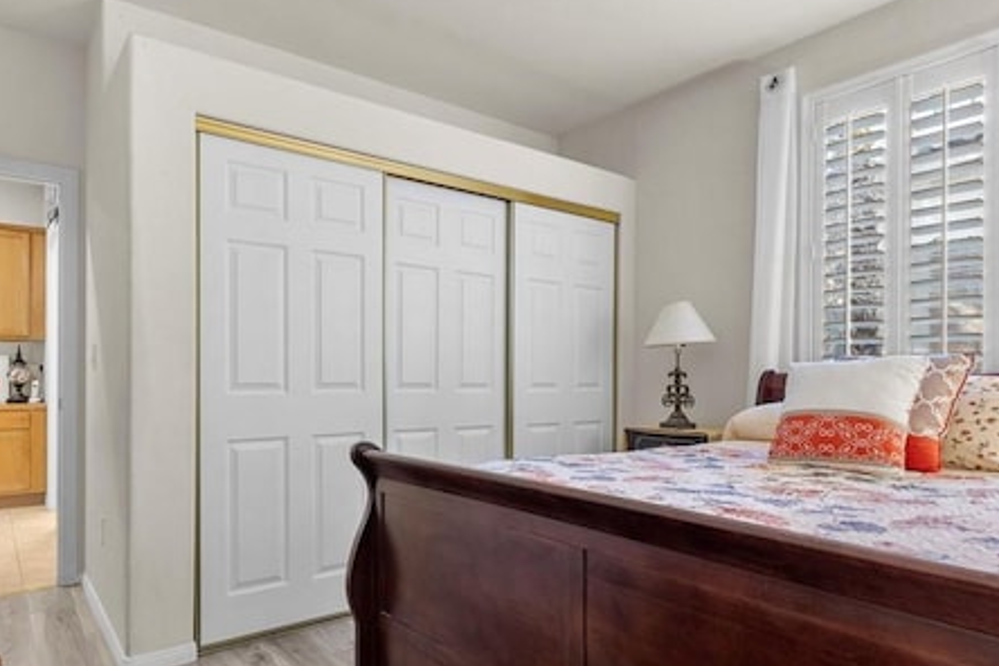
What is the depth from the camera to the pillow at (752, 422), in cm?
296.2
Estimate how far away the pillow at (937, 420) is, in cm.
218.2
